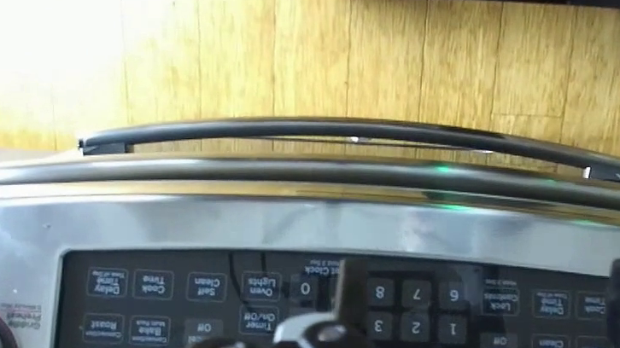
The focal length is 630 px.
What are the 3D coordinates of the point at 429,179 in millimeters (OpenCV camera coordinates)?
(77, 4, 401)

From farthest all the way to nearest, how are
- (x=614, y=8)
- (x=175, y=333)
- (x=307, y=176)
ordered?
(x=614, y=8), (x=307, y=176), (x=175, y=333)

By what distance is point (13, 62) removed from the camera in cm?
125.3

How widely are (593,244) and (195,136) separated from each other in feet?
1.942

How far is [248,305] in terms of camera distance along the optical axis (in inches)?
12.46

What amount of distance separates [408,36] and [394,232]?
35.09 inches

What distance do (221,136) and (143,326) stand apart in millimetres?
509

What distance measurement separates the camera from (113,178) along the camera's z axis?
424 millimetres

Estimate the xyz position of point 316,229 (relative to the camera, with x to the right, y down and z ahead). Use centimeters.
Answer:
(0.3, 2.9, 31.7)

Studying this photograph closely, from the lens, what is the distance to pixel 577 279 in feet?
0.997

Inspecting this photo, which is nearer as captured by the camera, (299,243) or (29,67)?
(299,243)

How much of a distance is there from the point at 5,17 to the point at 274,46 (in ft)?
1.633

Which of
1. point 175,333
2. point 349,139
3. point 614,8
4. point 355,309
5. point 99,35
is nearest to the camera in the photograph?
point 355,309

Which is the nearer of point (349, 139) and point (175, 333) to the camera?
point (175, 333)

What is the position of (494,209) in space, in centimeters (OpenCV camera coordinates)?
(9.4, 1.8, 31.3)

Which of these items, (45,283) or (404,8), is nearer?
(45,283)

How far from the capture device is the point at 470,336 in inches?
11.99

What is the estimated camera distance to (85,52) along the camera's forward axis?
123.3cm

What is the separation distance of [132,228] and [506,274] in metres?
0.192

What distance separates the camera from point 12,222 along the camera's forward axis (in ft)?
1.096

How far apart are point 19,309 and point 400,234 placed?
0.194m

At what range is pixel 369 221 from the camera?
31.6 cm

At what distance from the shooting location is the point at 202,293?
12.58 inches
